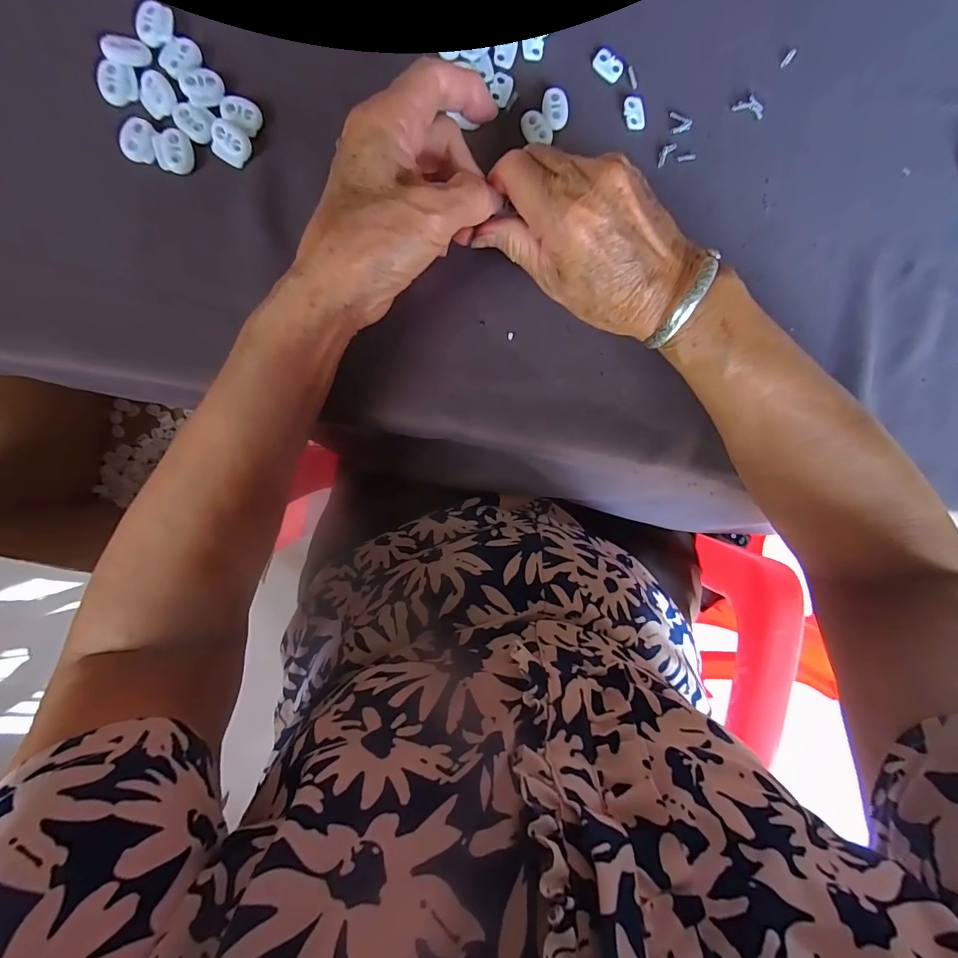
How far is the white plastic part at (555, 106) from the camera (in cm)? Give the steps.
Edges: (555, 86), (555, 131)
Actual span ~ 2.8 cm
Span in pixels = 131 - 86 = 45 px
Focal length ~ 430 px
Depth = focal length * actual span / span in pixels = 430 * 2.8 / 45 = 26.8 cm
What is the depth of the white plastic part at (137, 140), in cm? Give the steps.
Edges: (137, 116), (137, 163)
Actual span ~ 2.6 cm
Span in pixels = 163 - 116 = 47 px
Depth = focal length * actual span / span in pixels = 430 * 2.6 / 47 = 23.8 cm
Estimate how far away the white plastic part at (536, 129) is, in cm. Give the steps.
Edges: (534, 110), (534, 144)
Actual span ~ 2.1 cm
Span in pixels = 144 - 110 = 34 px
Depth = focal length * actual span / span in pixels = 430 * 2.1 / 34 = 26.6 cm
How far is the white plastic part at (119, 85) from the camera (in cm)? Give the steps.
Edges: (117, 63), (117, 107)
Actual span ~ 2.5 cm
Span in pixels = 107 - 63 = 44 px
Depth = focal length * actual span / span in pixels = 430 * 2.5 / 44 = 24.4 cm
